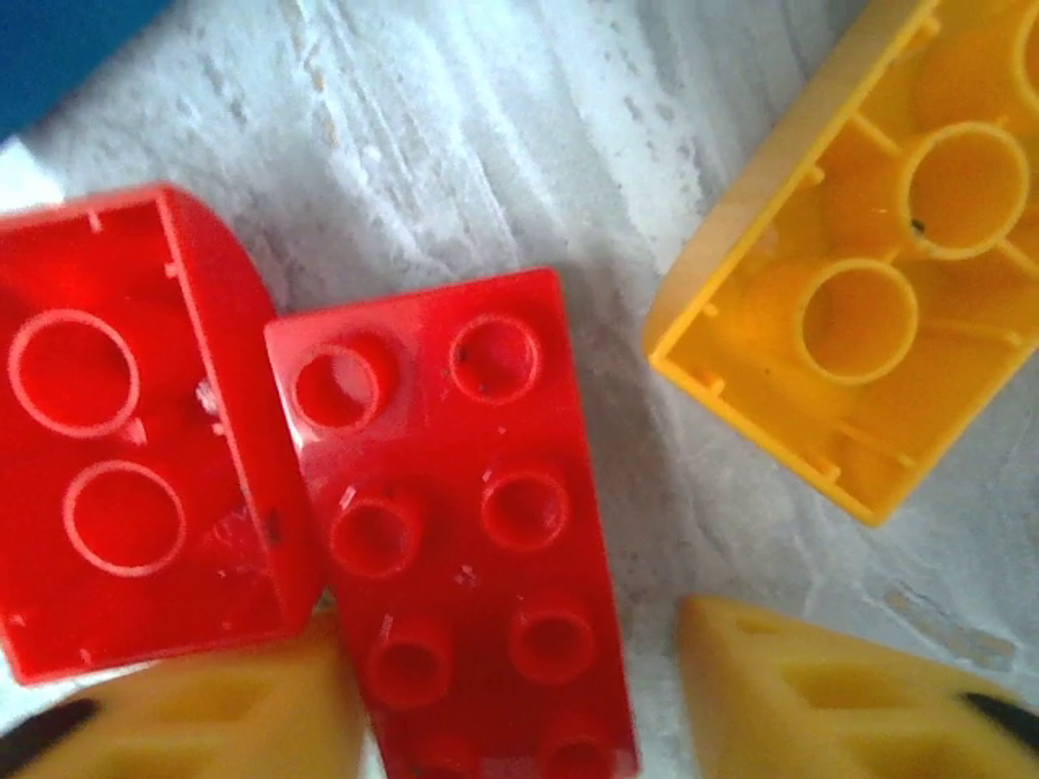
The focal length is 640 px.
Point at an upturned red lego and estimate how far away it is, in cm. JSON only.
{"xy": [138, 489], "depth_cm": 7.0}
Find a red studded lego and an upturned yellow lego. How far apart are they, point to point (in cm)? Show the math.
Red studded lego: at (463, 520), depth ≈ 6.8 cm
Upturned yellow lego: at (877, 244), depth ≈ 6.8 cm
Gap across the image ≈ 5.3 cm
Depth gap = 6.8 - 6.8 = 0.0 cm
Total distance = sqrt(gap across the image^2 + depth gap^2) = sqrt(5.3^2 + 0.0^2) = 5.3 cm
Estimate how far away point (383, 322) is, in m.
0.066
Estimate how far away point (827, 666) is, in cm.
7.0
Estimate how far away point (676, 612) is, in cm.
9.3
